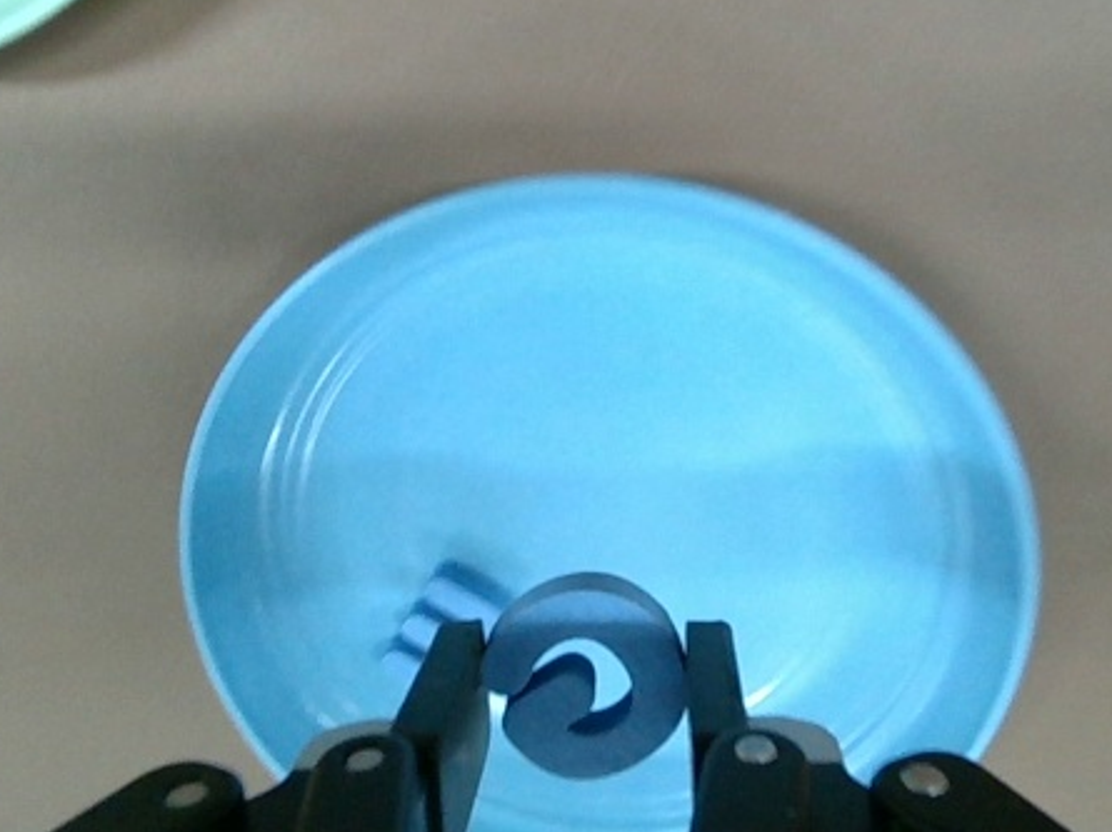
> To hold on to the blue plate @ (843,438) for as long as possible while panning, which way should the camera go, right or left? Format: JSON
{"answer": "right"}
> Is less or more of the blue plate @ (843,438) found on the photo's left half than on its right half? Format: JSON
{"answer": "less"}
